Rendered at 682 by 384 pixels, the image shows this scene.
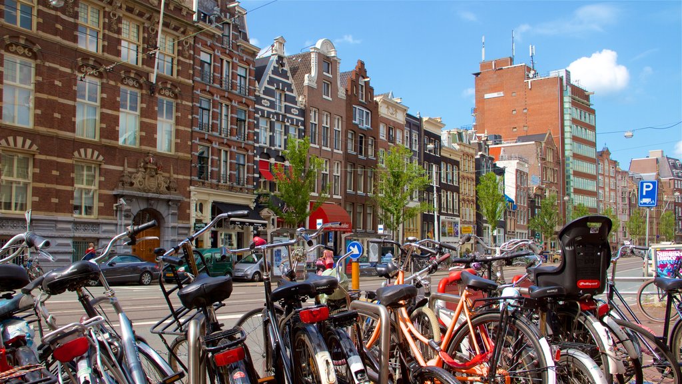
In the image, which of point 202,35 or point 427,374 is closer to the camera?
point 427,374

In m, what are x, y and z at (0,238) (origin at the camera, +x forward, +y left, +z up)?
(22.52, 12.62, -1.71)

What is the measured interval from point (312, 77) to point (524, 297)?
118 feet

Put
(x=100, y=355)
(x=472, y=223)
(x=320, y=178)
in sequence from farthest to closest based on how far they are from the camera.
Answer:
(x=472, y=223)
(x=320, y=178)
(x=100, y=355)

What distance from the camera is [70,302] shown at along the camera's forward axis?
13922 mm

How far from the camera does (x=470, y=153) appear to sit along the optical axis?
61.2m

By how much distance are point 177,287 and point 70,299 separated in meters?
11.6

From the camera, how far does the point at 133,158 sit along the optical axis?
27.4 metres

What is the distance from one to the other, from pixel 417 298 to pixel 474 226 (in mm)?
56917

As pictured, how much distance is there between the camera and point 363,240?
42.8 metres

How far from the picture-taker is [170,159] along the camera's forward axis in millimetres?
28984

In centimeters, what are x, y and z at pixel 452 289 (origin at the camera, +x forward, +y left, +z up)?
(724, -133, -116)

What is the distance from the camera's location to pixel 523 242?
21.9 feet

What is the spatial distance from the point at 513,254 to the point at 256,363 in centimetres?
262

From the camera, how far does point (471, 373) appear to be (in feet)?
14.7

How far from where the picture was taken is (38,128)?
2377cm

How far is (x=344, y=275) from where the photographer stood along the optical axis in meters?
7.30

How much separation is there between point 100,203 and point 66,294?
10.7 m

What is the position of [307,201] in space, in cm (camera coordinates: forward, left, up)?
(3288, 182, -52)

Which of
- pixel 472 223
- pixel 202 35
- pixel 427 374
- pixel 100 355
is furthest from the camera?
pixel 472 223

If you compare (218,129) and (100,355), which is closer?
(100,355)

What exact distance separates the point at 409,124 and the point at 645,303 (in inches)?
1469

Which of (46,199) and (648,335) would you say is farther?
(46,199)
